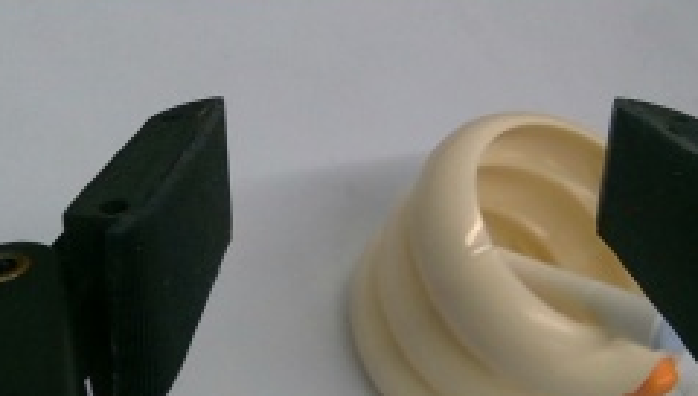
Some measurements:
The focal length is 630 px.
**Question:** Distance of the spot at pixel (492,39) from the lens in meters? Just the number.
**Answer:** 0.399

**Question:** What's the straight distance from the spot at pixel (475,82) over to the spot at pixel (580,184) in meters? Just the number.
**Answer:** 0.144

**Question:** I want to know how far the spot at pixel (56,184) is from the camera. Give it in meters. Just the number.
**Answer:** 0.260

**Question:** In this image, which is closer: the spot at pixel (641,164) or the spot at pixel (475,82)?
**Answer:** spot at pixel (641,164)

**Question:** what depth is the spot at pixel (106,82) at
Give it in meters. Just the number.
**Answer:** 0.293

